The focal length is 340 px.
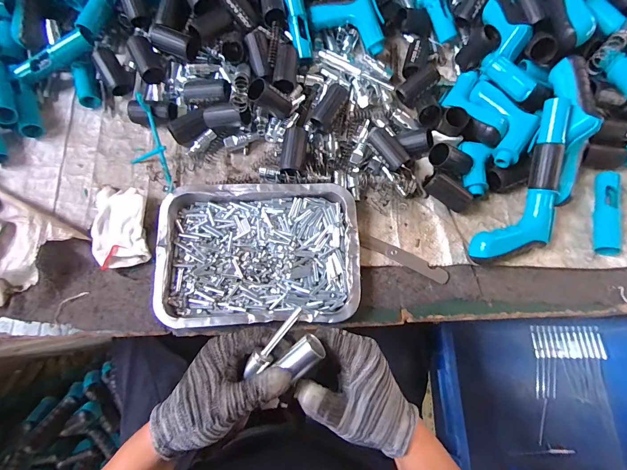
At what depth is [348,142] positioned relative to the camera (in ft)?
1.681

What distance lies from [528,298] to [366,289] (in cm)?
22.3

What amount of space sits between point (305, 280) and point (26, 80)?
52.2 centimetres

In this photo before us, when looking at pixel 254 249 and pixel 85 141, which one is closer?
pixel 254 249

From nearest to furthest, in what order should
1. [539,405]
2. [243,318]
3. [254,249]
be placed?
[243,318]
[254,249]
[539,405]

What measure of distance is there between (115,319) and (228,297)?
0.150 metres

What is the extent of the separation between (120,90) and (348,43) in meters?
0.373

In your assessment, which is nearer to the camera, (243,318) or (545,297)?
(243,318)

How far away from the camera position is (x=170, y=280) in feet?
1.442

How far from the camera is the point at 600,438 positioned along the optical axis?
677 millimetres

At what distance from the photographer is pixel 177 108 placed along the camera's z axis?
52.0cm

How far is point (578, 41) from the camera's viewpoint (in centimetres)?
45.4

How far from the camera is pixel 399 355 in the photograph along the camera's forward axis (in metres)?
0.591

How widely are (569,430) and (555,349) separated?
15.6cm

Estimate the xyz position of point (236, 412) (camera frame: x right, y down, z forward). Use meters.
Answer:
(-0.061, 0.140, 0.269)

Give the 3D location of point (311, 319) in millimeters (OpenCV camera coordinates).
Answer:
(-2, 104, 422)

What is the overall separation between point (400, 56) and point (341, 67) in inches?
4.25

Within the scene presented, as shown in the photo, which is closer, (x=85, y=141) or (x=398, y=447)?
(x=398, y=447)

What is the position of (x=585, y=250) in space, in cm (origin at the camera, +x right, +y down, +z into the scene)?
(38.3, 2.2, 48.2)

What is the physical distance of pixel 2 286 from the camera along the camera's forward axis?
424mm

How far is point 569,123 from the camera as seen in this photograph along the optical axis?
1.500 feet

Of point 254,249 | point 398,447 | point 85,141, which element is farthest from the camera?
point 85,141

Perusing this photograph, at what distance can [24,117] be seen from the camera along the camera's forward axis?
0.499m
